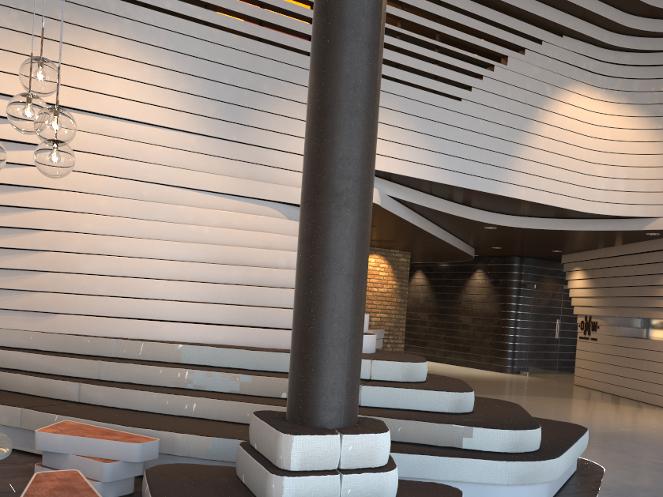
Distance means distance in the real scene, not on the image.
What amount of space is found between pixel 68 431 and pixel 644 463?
523cm

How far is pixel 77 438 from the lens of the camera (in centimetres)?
437

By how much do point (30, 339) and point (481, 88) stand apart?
20.0ft

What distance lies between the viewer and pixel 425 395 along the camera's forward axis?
17.0ft

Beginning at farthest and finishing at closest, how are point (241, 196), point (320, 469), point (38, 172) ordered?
1. point (241, 196)
2. point (38, 172)
3. point (320, 469)

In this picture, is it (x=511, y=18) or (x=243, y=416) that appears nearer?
(x=243, y=416)

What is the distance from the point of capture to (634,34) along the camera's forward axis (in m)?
10.2

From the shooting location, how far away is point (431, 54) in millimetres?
8566

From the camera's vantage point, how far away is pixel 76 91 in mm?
6268

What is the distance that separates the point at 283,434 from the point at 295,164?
4.63m

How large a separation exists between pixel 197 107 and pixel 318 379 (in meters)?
4.18

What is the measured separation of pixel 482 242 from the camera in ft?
44.8

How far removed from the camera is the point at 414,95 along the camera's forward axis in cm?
840

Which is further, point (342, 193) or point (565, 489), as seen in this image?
point (565, 489)

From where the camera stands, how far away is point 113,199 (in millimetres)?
6360

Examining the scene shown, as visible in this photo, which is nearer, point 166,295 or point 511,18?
point 166,295

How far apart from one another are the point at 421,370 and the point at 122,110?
3.57 meters

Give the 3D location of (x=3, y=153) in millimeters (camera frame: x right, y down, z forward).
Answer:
(-1439, -412, 3112)

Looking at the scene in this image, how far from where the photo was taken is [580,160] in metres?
10.1

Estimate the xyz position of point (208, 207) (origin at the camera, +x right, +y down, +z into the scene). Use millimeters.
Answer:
(-1205, -396, 6888)

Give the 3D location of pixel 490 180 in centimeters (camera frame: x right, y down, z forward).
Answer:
(204, -86, 907)

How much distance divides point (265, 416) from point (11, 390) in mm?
3337

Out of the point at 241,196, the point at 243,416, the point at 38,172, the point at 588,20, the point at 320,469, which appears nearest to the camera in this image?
the point at 320,469
